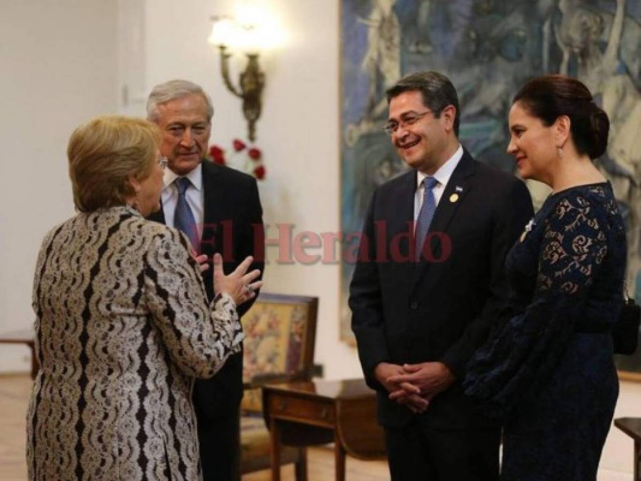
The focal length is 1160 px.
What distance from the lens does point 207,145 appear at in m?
3.99

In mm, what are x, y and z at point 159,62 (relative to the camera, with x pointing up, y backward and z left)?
(1391, -9047, 1260)

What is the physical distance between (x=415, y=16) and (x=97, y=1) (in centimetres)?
526

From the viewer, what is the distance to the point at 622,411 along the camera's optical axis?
6.02 meters

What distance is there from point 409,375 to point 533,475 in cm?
58

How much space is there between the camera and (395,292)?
3824 millimetres

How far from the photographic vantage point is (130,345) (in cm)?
299

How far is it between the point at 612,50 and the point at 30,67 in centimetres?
675

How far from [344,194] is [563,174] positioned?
14.2ft

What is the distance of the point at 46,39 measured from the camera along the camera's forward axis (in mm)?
11141

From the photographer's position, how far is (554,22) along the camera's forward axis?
6219mm

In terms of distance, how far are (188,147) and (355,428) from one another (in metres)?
2.13

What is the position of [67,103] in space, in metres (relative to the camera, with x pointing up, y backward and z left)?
(1.34, -11.27, 2.46)

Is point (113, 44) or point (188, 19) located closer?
point (188, 19)

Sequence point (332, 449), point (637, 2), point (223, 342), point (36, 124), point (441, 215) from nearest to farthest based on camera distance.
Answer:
point (223, 342)
point (441, 215)
point (637, 2)
point (332, 449)
point (36, 124)

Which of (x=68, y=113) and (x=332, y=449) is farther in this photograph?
(x=68, y=113)

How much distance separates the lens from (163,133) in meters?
3.88

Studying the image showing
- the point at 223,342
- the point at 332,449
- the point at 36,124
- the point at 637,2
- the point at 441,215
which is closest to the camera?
the point at 223,342

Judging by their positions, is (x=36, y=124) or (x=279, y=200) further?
(x=36, y=124)

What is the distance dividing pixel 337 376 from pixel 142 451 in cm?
477

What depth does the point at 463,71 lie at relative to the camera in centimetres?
675

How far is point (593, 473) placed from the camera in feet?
10.7

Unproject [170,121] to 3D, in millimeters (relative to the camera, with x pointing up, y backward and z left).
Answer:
(400, -3887, 503)
